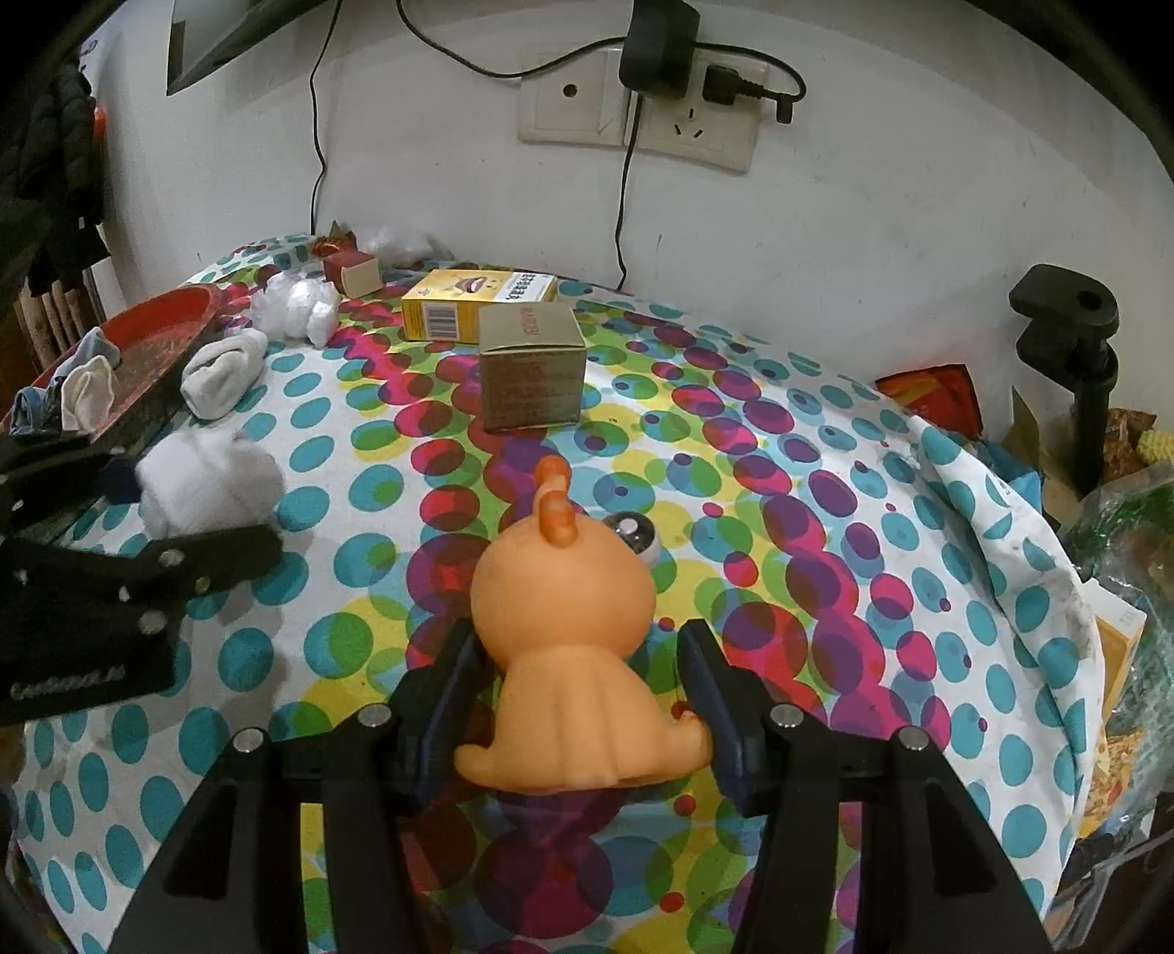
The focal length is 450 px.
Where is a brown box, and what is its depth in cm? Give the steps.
Pixel: (532, 346)
Edge pixels: (479, 367), (585, 364)
Apparent span = sqrt((585 - 479)**2 + (367 - 364)**2) = 106 px
Actual span ~ 4.3 cm
Depth = focal length * actual span / apparent span = 450 * 4.3 / 106 = 18.3 cm
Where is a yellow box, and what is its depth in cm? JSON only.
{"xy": [442, 310], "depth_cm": 23.4}
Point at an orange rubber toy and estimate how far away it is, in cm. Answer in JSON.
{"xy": [564, 601], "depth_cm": 9.1}
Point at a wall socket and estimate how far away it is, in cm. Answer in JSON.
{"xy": [698, 130], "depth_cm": 20.3}
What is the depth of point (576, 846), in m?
0.09
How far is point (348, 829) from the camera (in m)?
0.05
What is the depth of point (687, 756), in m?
0.08
